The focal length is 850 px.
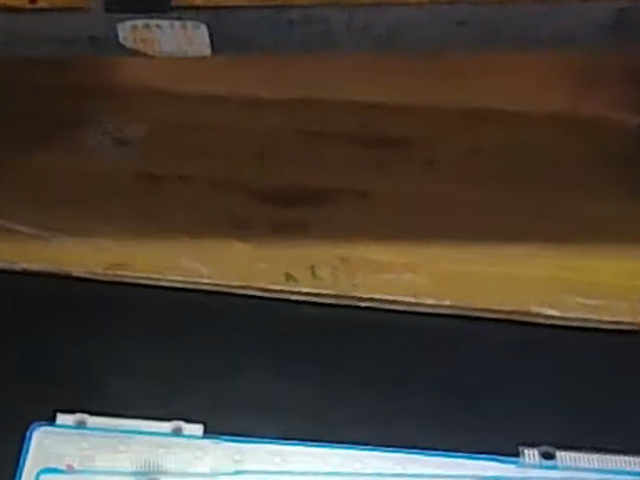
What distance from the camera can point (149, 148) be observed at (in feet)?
1.670

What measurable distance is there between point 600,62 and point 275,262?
8.87 inches

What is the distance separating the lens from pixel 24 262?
452 millimetres

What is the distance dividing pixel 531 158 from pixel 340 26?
227 millimetres

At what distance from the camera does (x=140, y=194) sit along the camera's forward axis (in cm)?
48.9

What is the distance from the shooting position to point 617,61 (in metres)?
0.518

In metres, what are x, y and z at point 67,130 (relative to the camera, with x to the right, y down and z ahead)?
(-0.156, -0.067, 0.505)

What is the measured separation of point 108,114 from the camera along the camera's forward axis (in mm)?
510

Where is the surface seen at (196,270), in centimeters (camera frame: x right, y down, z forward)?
(-6.7, 1.6, 45.0)

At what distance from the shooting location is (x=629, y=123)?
515mm

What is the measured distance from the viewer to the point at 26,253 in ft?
1.503

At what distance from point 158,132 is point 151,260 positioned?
9.7 cm

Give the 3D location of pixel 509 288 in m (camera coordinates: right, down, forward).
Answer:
(0.095, 0.025, 0.456)

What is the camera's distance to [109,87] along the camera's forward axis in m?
0.511

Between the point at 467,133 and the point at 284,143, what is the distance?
0.111 m

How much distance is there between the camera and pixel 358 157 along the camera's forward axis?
1.728ft
